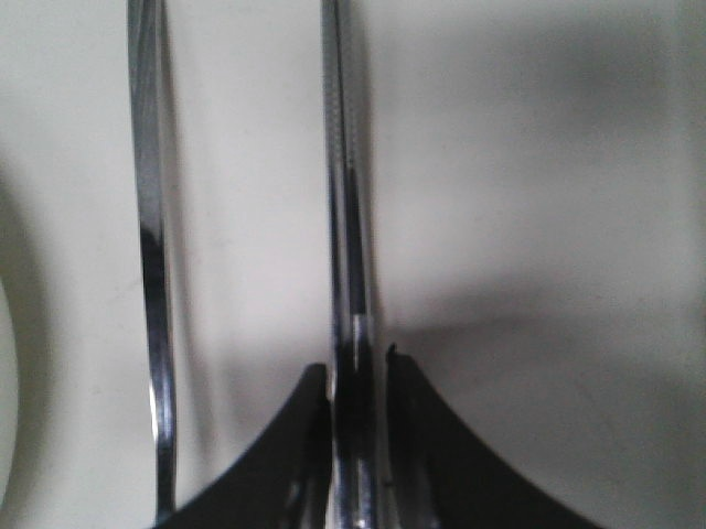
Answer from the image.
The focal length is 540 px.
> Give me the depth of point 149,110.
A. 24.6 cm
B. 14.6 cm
B
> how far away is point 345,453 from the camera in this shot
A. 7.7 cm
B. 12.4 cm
B
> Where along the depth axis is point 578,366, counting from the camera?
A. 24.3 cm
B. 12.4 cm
B
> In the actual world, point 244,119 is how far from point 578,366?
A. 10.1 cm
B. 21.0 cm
A
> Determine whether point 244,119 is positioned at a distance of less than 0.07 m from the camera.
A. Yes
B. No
B
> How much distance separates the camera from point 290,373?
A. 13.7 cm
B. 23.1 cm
A
